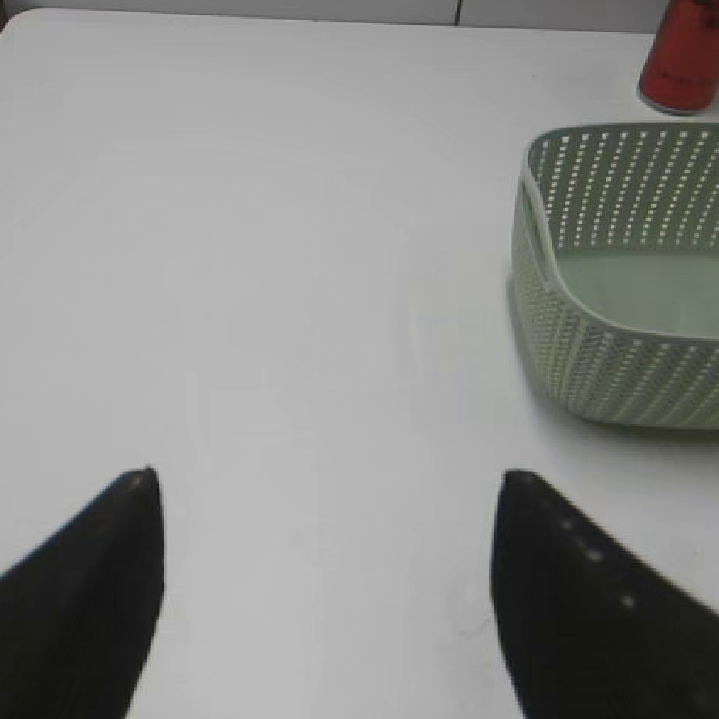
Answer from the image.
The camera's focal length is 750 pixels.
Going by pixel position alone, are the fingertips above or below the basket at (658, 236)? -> below
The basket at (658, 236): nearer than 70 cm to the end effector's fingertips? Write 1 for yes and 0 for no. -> 1
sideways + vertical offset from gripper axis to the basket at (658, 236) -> 21.8 cm to the right, then 4.5 cm down
